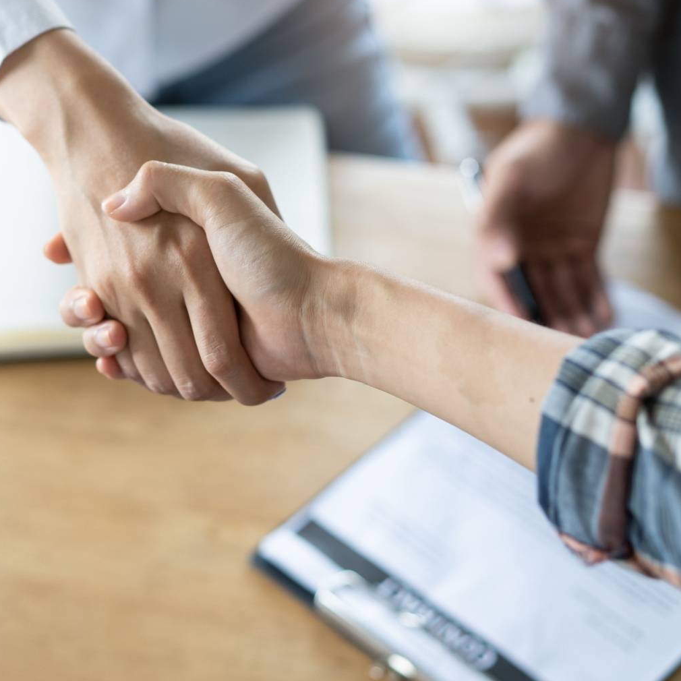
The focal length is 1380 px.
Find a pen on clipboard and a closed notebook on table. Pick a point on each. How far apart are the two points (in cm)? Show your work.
Pen on clipboard: pixel (516, 271), depth ~ 89.7 cm
Closed notebook on table: pixel (23, 215), depth ~ 91.3 cm
Gap across the image ~ 32.6 cm
Depth gap = 91.3 - 89.7 = 1.6 cm
Total distance = sqrt(gap across the image**2 + depth gap**2) = sqrt(32.6**2 + 1.6**2) = 32.6 cm
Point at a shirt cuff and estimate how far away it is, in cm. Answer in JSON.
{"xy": [602, 433], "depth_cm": 58.5}
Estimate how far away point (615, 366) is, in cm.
59.1
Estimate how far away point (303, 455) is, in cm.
80.5
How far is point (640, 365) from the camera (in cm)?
59.1
